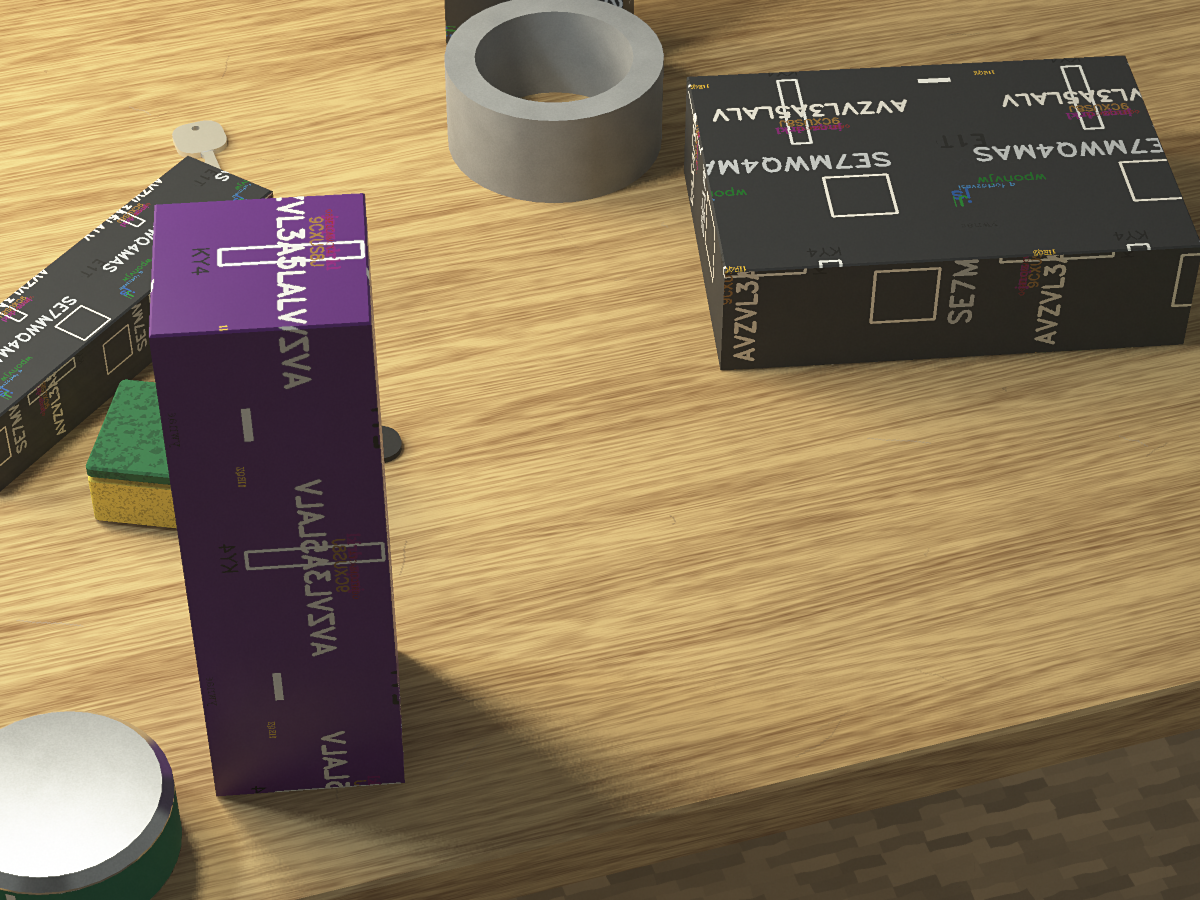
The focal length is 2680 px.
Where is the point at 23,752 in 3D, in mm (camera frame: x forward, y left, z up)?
(980, 211, -111)

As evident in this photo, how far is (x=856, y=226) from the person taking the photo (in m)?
1.17

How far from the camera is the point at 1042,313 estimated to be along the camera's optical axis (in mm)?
1182

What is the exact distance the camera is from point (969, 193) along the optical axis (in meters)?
1.19

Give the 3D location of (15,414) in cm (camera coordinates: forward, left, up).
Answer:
(111.8, 24.4, 1.5)

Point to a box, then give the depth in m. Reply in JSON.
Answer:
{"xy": [935, 213], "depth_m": 1.179}

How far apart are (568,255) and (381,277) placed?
0.09 m

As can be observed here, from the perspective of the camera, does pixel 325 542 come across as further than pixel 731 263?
No

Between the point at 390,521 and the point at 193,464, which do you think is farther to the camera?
the point at 390,521

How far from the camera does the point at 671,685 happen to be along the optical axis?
1.05 metres

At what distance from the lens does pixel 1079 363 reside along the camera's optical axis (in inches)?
46.97

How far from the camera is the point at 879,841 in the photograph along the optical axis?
196.9 centimetres

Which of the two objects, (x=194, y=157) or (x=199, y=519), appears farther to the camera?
(x=194, y=157)

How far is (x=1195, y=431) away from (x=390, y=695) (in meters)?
0.39

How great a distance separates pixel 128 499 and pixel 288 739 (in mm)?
163

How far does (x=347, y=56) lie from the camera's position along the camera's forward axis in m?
1.37

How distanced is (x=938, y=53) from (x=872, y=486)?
1.067 feet

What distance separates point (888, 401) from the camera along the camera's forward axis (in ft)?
3.85
